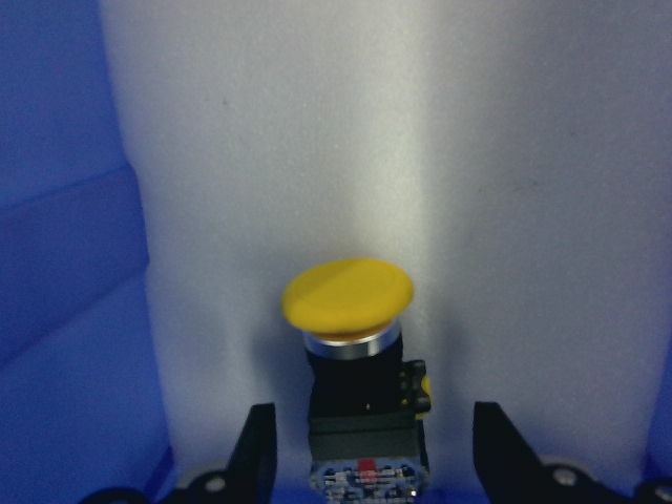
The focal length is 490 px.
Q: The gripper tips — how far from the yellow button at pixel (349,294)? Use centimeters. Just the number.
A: 4.5
